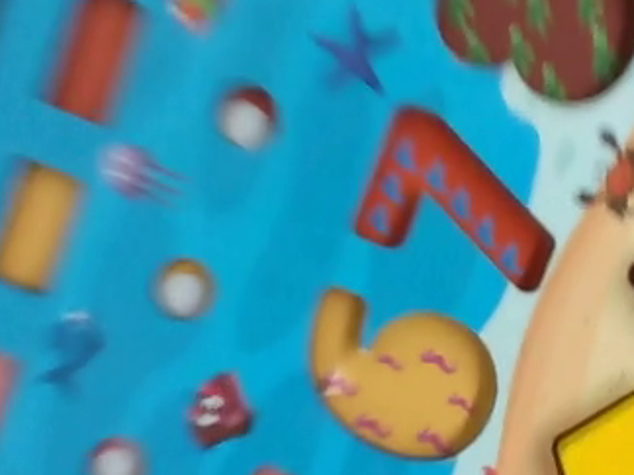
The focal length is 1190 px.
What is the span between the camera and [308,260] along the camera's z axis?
238 millimetres

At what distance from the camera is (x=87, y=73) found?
24.4 centimetres

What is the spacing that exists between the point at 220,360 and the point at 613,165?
8.7 cm

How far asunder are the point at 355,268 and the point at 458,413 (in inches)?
1.42

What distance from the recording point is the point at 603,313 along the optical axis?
0.757 ft

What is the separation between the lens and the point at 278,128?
238 millimetres

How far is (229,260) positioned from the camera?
0.24m

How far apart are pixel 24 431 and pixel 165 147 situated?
0.07 meters

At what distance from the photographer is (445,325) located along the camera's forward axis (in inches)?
9.32

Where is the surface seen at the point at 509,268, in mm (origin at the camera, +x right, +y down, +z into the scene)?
(38, 6, 233)

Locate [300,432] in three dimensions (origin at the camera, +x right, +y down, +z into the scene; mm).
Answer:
(-3, 40, 240)

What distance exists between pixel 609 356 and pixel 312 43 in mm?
85

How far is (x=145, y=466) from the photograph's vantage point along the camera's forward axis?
24.5 cm

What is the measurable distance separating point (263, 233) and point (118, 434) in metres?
0.05

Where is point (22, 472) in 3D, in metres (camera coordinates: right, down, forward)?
(-0.060, 0.048, 0.248)

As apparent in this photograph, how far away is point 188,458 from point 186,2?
92 millimetres

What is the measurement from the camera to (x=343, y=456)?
24.0 cm

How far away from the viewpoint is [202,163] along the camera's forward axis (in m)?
0.24
